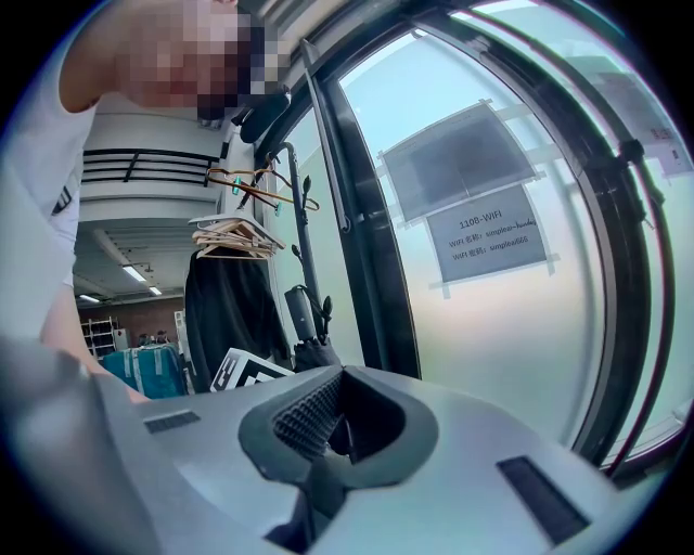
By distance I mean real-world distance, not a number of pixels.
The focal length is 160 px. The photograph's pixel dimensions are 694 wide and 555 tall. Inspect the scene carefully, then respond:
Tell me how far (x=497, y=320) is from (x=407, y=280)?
0.950 ft

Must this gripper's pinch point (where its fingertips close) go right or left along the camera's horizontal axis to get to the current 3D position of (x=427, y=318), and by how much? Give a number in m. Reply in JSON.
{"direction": "right", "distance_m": 0.259}

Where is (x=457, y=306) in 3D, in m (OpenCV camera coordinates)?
(0.315, 0.071, 0.417)

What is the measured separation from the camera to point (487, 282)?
0.359 metres

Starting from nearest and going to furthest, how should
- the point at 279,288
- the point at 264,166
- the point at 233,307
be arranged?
the point at 264,166 < the point at 233,307 < the point at 279,288

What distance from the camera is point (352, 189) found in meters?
0.589

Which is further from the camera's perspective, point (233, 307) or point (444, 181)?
point (233, 307)

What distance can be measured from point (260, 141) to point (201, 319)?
1.595 m

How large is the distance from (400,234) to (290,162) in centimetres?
39.8

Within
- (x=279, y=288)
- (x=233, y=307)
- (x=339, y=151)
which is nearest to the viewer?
(x=339, y=151)

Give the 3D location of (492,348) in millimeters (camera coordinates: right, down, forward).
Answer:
(409, 188, 351)

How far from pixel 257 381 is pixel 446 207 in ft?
1.857

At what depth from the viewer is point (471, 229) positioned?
373 mm

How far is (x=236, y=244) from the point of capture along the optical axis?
61.3 cm

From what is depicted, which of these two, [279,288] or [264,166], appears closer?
[264,166]

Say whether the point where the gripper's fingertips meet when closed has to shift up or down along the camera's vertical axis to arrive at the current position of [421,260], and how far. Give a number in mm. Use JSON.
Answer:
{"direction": "up", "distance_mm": 117}

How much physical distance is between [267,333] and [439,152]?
44.04 inches

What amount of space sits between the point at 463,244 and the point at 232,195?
151.6 cm

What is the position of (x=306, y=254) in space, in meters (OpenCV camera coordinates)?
(-0.088, -0.059, 0.346)

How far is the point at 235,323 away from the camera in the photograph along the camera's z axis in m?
0.689

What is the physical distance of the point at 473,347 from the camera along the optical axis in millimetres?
387

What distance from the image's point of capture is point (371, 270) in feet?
1.827

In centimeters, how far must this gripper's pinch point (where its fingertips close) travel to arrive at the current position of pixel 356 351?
63.1

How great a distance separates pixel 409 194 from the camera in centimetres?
48.0

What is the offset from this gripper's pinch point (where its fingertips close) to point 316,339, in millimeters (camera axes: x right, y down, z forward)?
(-41, 39, 140)

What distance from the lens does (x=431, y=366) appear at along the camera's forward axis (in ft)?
1.545
